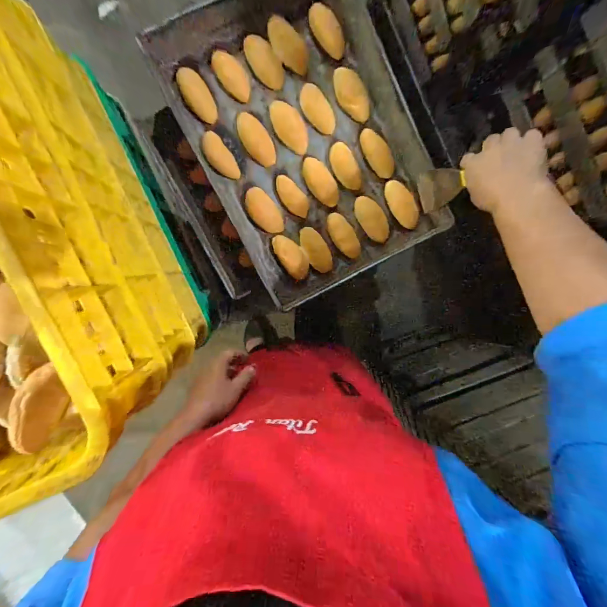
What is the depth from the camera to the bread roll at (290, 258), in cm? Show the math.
Edge pixels: (274, 236), (307, 276)
Actual size across the view ≈ 9.9 cm
Size in pixels = √((307 - 274)² + (276 - 236)²) = 52 px
Focal length ≈ 310 px
Depth = focal length · actual size / size in pixels = 310 · 9.9 / 52 = 59.0 cm
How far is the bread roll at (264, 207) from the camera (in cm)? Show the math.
Edge pixels: (246, 191), (281, 232)
Actual size across the view ≈ 10.1 cm
Size in pixels = √((281 - 246)² + (232 - 191)²) = 54 px
Depth = focal length · actual size / size in pixels = 310 · 10.1 / 54 = 58.0 cm
